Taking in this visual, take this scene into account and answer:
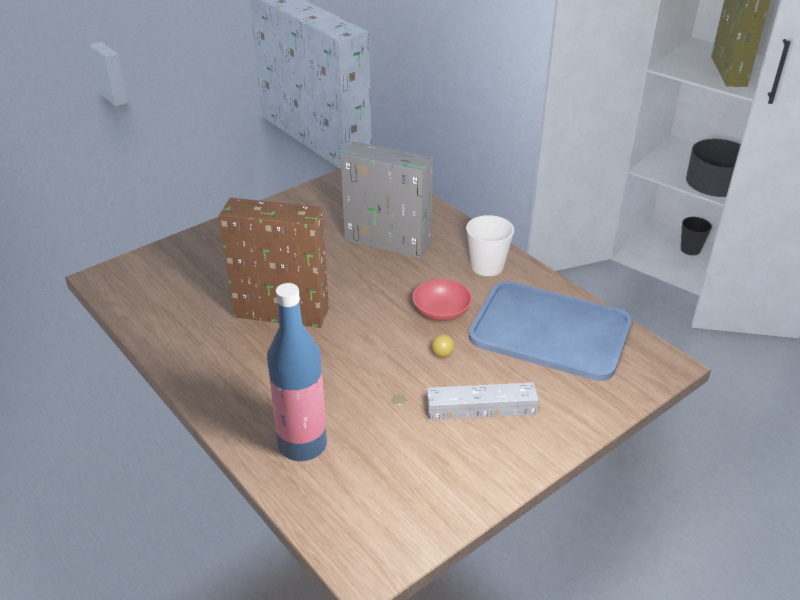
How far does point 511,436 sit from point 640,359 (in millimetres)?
299

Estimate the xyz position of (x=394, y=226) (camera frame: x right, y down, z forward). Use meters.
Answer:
(-0.011, -0.144, 1.718)

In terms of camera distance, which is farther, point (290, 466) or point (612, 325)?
point (612, 325)

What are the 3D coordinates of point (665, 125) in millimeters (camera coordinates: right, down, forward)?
(817, -537, 2701)

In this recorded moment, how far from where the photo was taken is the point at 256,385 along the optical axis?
1463 mm

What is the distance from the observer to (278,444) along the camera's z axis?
1345 mm

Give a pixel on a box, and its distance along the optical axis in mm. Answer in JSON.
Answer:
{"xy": [482, 401], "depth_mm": 1387}

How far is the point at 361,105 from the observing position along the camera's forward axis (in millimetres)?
3111

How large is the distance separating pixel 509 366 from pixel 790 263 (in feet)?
4.037

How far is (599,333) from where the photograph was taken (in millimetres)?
1563

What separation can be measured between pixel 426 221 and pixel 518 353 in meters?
0.356

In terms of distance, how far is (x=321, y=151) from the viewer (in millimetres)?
3294

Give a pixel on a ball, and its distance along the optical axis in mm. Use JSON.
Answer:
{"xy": [443, 345], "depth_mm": 1491}

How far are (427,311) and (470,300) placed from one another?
8.2cm

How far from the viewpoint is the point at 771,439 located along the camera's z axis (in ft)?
7.235

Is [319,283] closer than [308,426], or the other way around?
[308,426]

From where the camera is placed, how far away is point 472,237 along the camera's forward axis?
164.8 cm

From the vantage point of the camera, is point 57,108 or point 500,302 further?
point 57,108

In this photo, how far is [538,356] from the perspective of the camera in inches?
59.04
